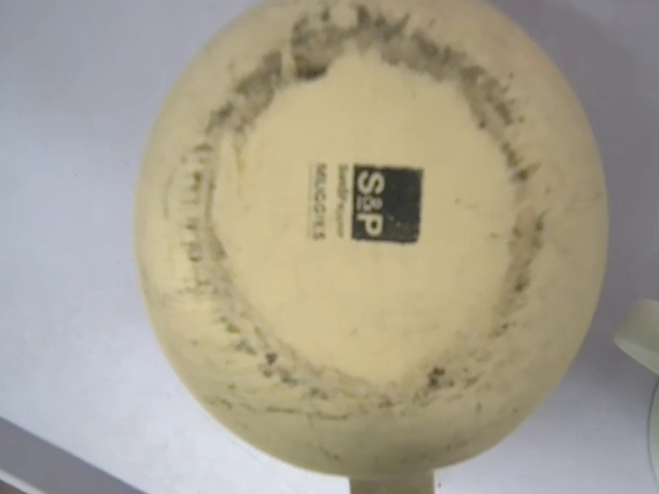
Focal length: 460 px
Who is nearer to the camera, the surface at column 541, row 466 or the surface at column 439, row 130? the surface at column 439, row 130
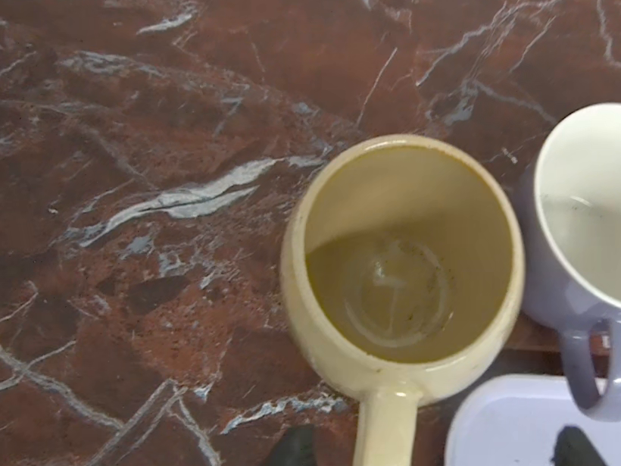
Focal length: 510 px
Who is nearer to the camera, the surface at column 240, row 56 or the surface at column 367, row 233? the surface at column 367, row 233
